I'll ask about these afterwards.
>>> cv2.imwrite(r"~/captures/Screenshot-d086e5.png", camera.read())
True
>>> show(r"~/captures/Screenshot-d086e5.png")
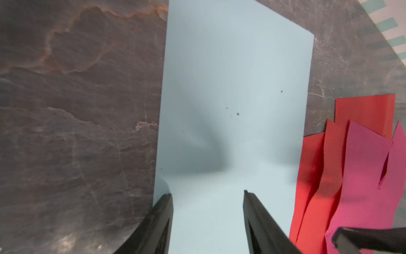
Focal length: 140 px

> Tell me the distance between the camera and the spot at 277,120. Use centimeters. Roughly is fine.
~14 centimetres
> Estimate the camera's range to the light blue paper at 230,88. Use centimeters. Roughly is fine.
~11 centimetres
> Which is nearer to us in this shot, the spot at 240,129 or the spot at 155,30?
The spot at 155,30
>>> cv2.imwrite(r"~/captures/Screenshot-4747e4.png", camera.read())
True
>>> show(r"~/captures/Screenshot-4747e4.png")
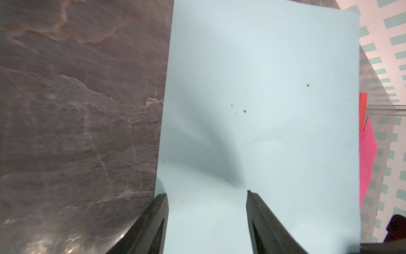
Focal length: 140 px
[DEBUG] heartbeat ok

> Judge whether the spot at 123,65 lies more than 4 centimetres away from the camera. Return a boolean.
True
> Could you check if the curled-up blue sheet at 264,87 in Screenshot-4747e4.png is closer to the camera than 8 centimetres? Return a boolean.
False
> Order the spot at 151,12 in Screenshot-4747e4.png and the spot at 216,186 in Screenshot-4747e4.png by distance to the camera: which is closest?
The spot at 151,12 in Screenshot-4747e4.png
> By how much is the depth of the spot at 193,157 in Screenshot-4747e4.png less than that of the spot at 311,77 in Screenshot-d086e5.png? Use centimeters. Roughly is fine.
5 centimetres
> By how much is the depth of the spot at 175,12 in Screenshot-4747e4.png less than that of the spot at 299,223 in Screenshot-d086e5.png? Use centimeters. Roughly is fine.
7 centimetres
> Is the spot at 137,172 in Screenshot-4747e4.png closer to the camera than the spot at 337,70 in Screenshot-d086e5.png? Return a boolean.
True
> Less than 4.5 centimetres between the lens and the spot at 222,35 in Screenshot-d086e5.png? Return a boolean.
False
